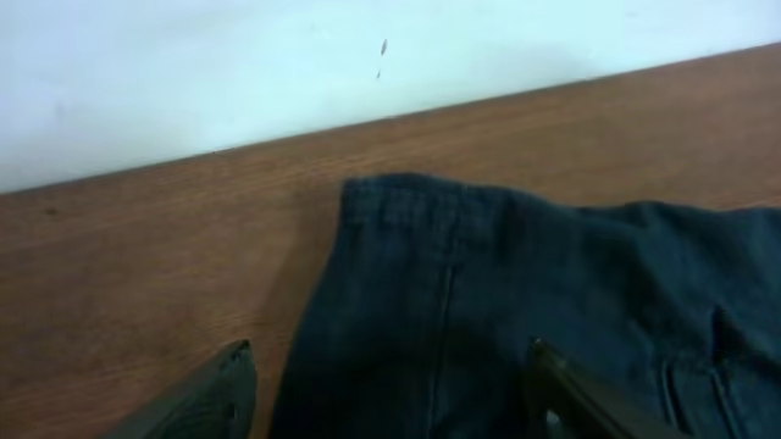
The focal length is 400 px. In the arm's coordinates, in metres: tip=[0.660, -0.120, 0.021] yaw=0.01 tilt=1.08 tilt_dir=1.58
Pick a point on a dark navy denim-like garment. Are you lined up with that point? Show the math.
Dark navy denim-like garment: at (472, 268)
Where the gripper would land if lowered straight down: (388, 379)
Offset right in the picture ~ 0.026 m
Offset up in the picture ~ 0.032 m
Picture right, in the arm's axes = (cos(yaw), sin(yaw)) = (cos(0.01), sin(0.01)) = (1.000, 0.010)
Picture up, in the arm's axes = (-sin(yaw), cos(yaw)) = (-0.010, 1.000)
Move = offset right * picture right + offset up * picture up = 0.026 * (1.000, 0.010) + 0.032 * (-0.010, 1.000) = (0.026, 0.032) m
New position = tip + move = (0.660, -0.120) + (0.026, 0.032) = (0.686, -0.088) m
Distance to move = sqrt(0.026**2 + 0.032**2) = 0.041 m
Lined up (within 0.02 m)? 0.041 >= 0.02, so no
